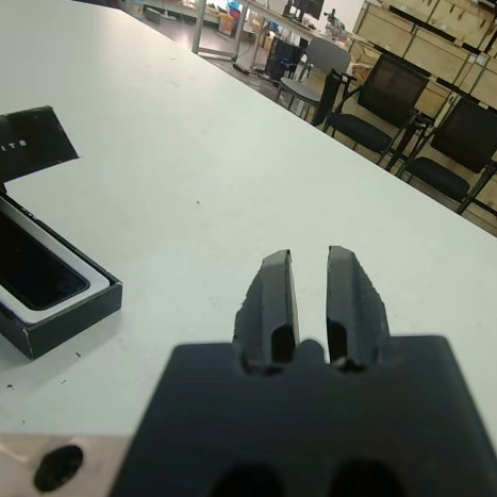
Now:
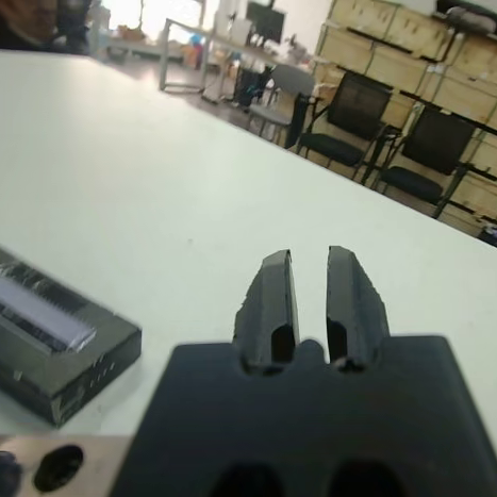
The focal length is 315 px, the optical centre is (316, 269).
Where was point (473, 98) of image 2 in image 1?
out of view
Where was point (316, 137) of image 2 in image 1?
[345, 118]
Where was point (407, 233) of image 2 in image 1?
[426, 226]
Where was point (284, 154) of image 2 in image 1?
[310, 131]
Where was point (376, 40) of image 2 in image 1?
[418, 23]
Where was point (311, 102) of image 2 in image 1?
[343, 81]
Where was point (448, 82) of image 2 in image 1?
[489, 75]
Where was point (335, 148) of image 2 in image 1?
[363, 131]
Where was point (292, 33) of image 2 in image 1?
[331, 8]
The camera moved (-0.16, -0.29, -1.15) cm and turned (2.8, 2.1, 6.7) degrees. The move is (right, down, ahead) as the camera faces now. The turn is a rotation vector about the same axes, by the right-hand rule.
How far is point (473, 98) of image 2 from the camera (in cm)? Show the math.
Match in image 1: out of view, so can't triangulate
Estimated depth: about 256.3 cm
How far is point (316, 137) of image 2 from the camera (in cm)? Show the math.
Match in image 1: (345, 118)
Lens distortion: small
Without the rotation = (345, 118) rotated by (-2.8, -2.1, -6.7) degrees = (316, 135)
Parallax in y = 135 - 137 = -2 px, too small to triangulate
Estimated depth: about 254.0 cm
